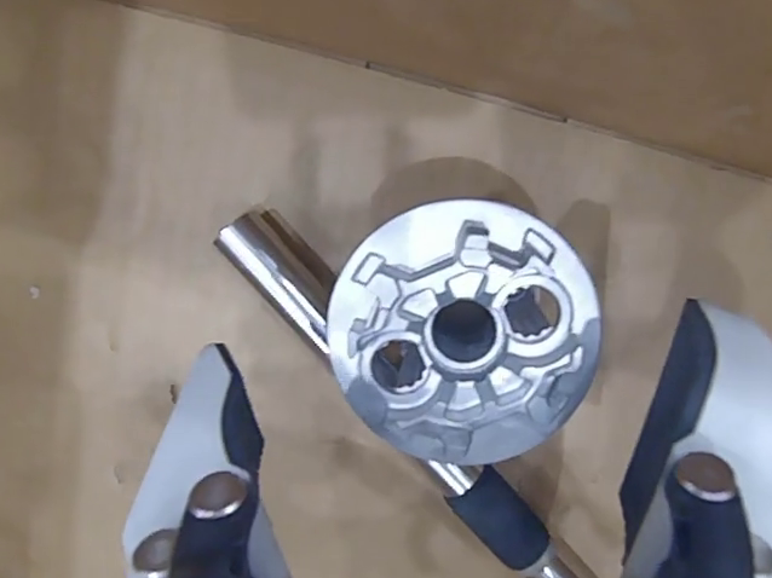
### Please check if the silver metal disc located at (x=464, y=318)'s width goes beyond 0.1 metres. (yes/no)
no

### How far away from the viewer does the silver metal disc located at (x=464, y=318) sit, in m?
0.127

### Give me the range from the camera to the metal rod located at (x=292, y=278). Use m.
0.158

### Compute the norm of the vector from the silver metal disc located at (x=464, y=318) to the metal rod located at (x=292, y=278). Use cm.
5.7

